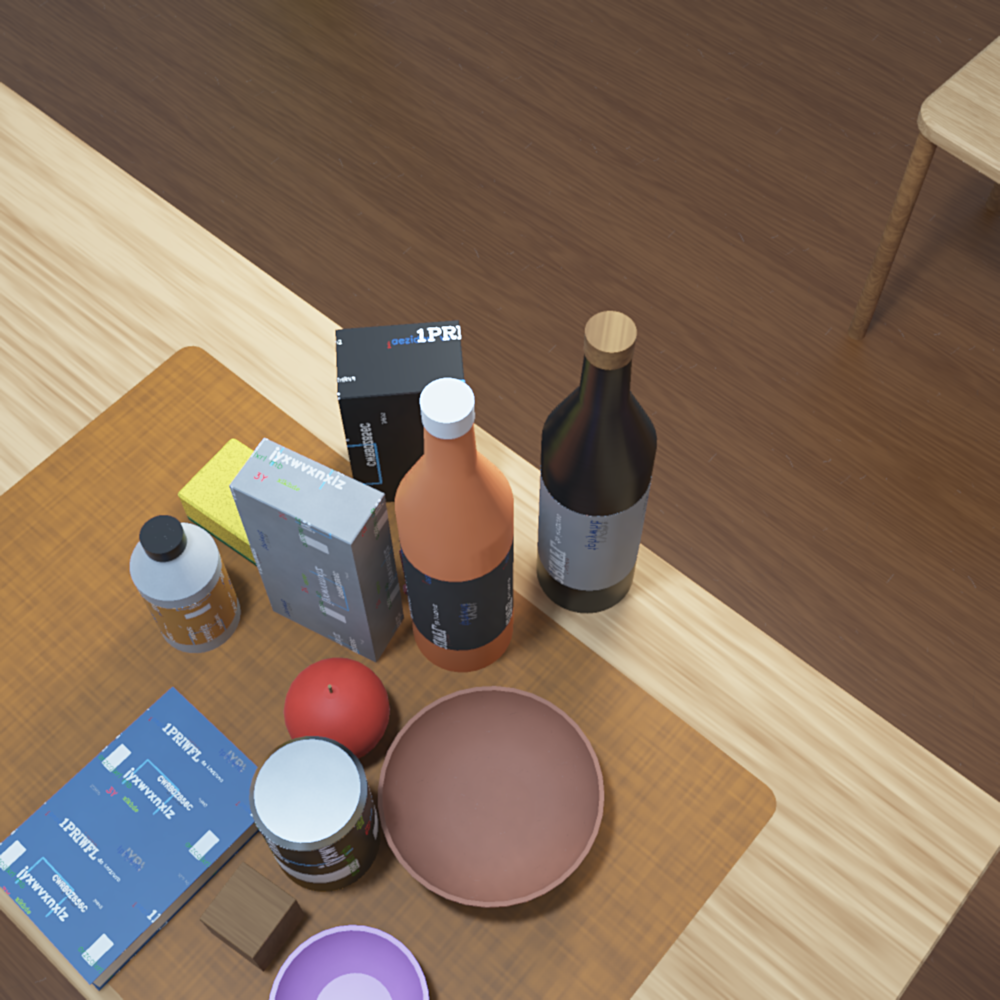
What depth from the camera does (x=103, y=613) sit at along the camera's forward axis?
1.014 m

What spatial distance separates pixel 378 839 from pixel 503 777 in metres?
0.099

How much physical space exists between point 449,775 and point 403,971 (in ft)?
0.456

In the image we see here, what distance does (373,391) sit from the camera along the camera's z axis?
93.4 cm

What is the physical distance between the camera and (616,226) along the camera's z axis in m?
2.226

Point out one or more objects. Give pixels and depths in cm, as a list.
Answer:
- bowl [490, 796]: 93.5 cm
- bottle [595, 476]: 84.5 cm

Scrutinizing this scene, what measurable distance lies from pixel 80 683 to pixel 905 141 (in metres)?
1.845

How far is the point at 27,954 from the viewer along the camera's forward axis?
163.7 cm

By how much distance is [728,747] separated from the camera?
3.140 ft

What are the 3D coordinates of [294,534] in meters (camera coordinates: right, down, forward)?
(-0.134, 0.022, 0.863)

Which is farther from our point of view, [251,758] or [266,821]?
[251,758]

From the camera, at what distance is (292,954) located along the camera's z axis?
853 millimetres

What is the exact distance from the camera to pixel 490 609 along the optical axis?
0.909 m

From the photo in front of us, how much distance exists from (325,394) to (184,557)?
0.251 meters

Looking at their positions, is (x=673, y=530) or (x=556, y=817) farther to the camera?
(x=673, y=530)

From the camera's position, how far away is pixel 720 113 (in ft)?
7.734

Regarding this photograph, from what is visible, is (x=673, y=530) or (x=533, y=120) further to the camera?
(x=533, y=120)

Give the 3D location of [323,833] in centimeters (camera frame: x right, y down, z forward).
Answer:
(-10.8, 20.5, 81.6)
